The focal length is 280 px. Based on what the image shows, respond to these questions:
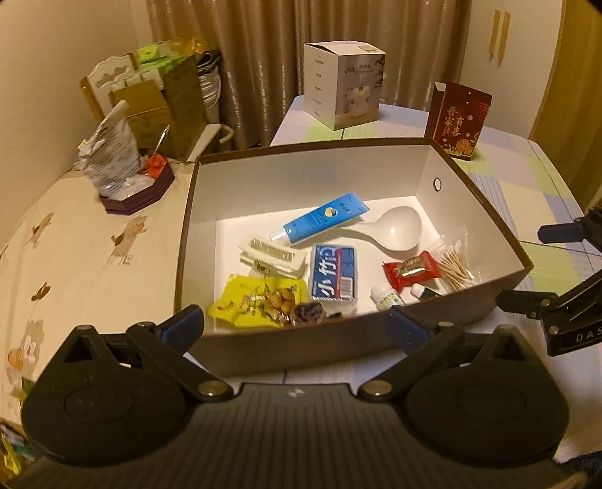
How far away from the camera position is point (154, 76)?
0.827 metres

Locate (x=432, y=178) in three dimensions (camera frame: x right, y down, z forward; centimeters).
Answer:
(21.0, -9.2, 38.7)

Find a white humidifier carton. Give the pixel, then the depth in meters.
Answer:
(344, 85), 0.513 meters

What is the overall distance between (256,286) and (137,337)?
0.252 metres

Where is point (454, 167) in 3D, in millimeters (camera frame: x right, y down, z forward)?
(214, -96, 326)

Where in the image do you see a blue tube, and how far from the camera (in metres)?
[324, 216], 0.376 metres

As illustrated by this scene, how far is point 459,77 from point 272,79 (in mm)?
1083

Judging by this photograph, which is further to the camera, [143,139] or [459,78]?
[459,78]

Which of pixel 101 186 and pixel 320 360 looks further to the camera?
pixel 101 186

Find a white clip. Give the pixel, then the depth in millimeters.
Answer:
[271,256], 359 millimeters

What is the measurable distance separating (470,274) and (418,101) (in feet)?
4.891

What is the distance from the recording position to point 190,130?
1146 millimetres

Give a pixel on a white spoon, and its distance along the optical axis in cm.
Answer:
[399,228], 37.7 cm

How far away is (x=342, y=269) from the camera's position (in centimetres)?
32.2

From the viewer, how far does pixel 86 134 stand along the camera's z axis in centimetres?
117.6

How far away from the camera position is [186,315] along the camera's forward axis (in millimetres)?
116

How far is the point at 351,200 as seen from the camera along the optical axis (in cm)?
39.3

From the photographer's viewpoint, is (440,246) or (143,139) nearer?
(440,246)

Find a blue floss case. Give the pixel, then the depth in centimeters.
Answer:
(333, 278), 31.3 centimeters

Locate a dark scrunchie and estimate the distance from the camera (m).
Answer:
(309, 314), 0.284 m

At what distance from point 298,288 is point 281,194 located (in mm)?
146

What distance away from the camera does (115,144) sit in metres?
0.836

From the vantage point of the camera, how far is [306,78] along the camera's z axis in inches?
23.13
